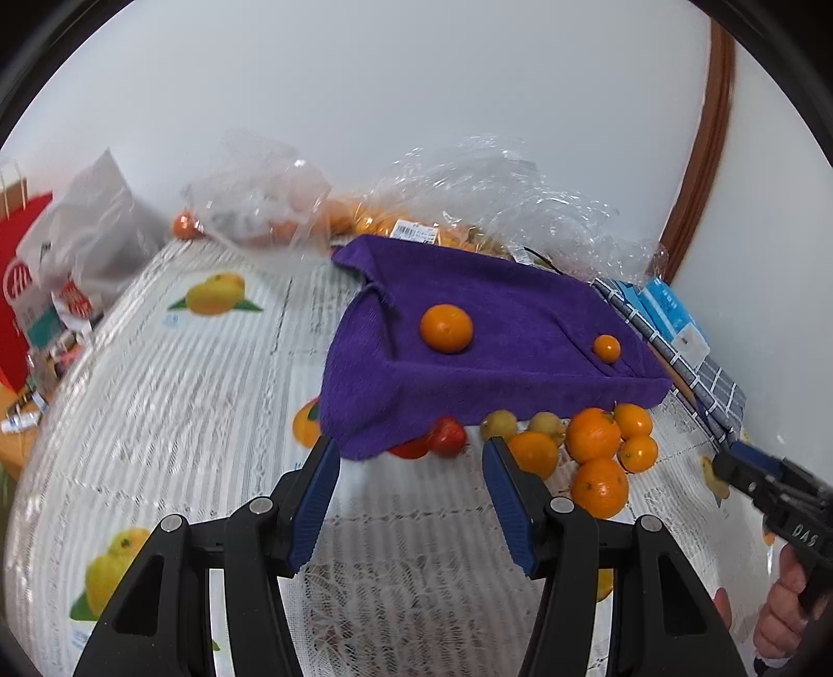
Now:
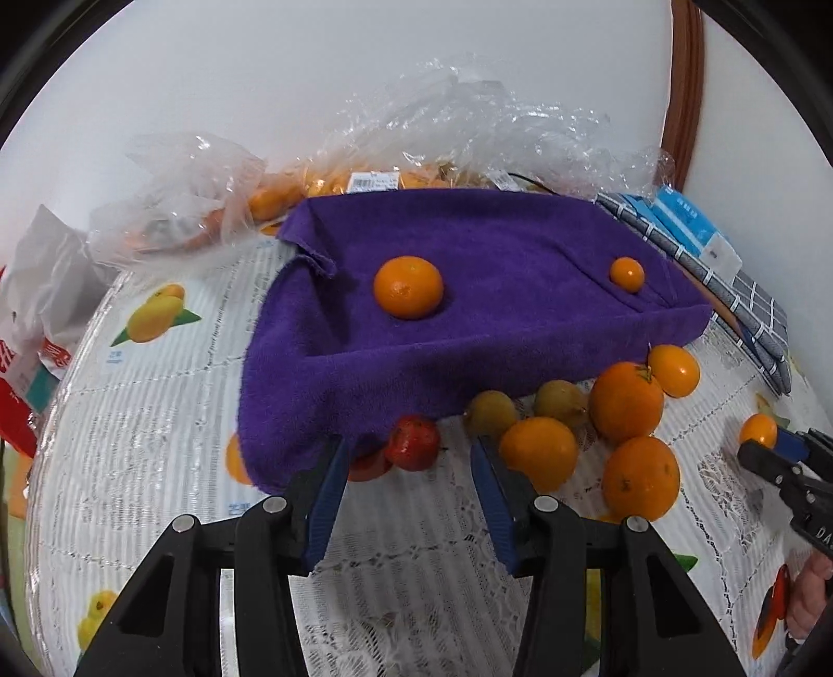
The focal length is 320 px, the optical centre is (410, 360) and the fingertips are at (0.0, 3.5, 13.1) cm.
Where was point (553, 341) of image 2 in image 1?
[545, 386]
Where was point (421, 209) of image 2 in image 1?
[452, 266]
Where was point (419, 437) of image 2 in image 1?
[454, 432]
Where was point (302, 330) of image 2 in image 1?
[380, 342]
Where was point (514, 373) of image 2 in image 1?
[518, 402]
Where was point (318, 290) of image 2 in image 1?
[383, 315]
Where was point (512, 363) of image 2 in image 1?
[516, 395]
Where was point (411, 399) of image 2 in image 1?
[450, 405]
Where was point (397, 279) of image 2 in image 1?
[441, 321]
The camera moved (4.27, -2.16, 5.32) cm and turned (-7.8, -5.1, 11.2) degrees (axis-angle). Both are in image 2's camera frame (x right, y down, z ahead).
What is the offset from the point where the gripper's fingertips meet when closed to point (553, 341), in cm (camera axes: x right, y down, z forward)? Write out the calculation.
Same point in image 1: (545, 386)
Lens distortion: small
Corrected for the turn = (545, 386) rotated by (7.8, 5.1, -11.2) degrees = (579, 312)
Disparity in y = 312 − 341 = -29 px
Pixels from centre = 312 − 360 = -48 px
Depth = (focal length × move down − pixels from centre × move ahead) / disparity = (320 × (-2.16) − (-48) × 5.32) / (-29) = (-691.2 − (-255.36)) / (-29) = -435.84 / (-29) = 15.0 cm
Right of the camera ≈ 7.2 cm
Down from the camera ≈ -1.0 cm
Offset = (right, down, depth) − fingertips = (7.2, -1.0, 15.0) − (0.0, 3.5, 13.1) = (7.2, -4.5, 1.9) cm
Between the fingers? no
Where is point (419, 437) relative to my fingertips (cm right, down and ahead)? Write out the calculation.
Same point in image 1: (454, 432)
Lens distortion: small
Corrected for the turn = (454, 432) rotated by (7.8, 5.1, -11.2) degrees = (491, 376)
Disparity in x = 491 − 419 = 72 px
Pixels from centre = 491 − 410 = 81 px
Depth = (focal length × move right − pixels from centre × move ahead) / disparity = (320 × 4.27 − 81 × 5.32) / 72 = (1366.4 − 430.92) / 72 = 935.48 / 72 = 13.0 cm
Right of the camera = (x − centre x) × depth / focal length = (419 − 410) × 13.0 / 320 = 0.4 cm
Down from the camera = (y − centre y) × depth / focal length = (437 − 360) × 13.0 / 320 = 3.1 cm
Offset = (right, down, depth) − fingertips = (0.4, 3.1, 13.0) − (0.0, 3.5, 13.1) = (0.4, -0.4, -0.1) cm
Between the fingers? yes
